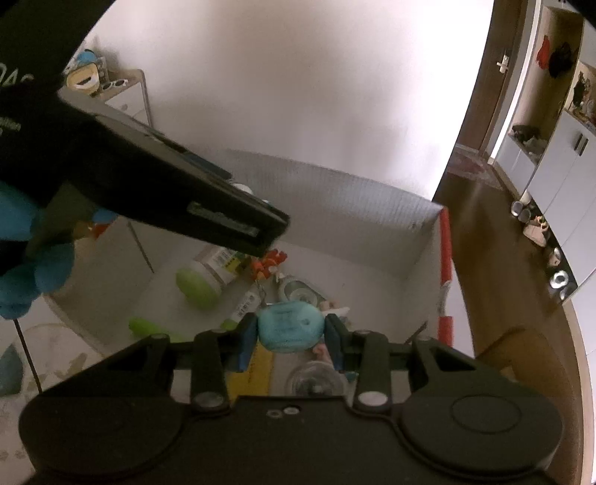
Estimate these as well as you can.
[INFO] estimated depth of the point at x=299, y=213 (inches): 11.0
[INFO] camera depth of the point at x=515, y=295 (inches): 45.1
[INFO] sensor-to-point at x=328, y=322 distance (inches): 5.3
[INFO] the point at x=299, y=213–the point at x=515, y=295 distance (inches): 59.6
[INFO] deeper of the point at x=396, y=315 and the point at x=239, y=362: point at x=396, y=315
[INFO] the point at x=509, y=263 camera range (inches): 50.7
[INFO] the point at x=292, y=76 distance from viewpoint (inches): 31.7
